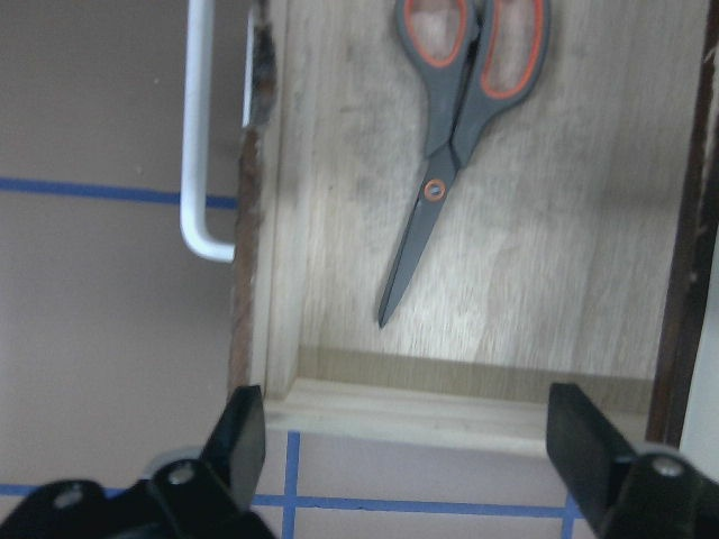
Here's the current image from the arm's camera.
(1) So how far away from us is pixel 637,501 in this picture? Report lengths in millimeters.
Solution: 94 mm
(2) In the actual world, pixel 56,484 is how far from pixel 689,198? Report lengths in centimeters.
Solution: 22.4 cm
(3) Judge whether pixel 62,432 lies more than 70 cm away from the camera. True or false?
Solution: false
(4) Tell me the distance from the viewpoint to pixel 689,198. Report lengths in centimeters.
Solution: 20.4 cm
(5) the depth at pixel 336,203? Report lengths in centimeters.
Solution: 28.4 cm
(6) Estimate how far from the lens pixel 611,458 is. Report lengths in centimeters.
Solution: 10.7 cm
